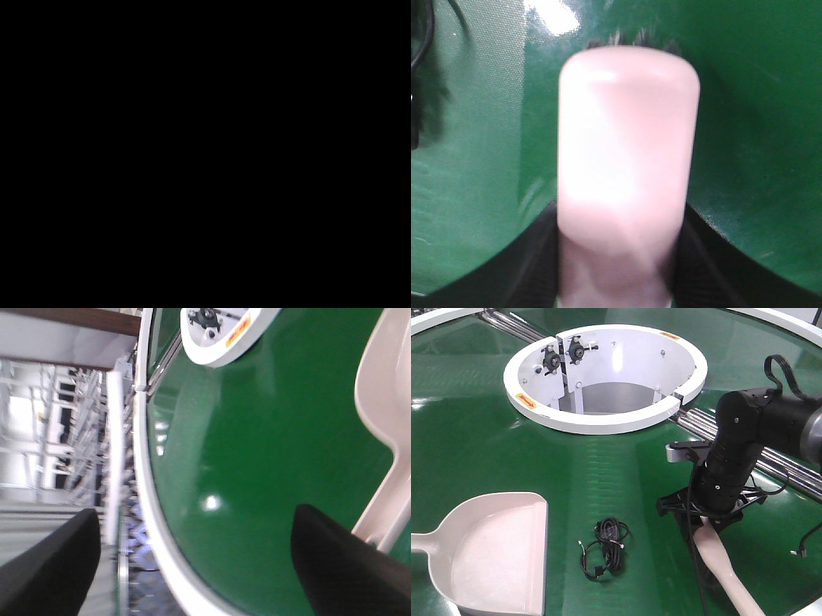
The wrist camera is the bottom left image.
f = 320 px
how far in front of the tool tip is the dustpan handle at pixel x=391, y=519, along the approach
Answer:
0.118 metres.
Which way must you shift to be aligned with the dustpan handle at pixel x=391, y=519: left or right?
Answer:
Right.
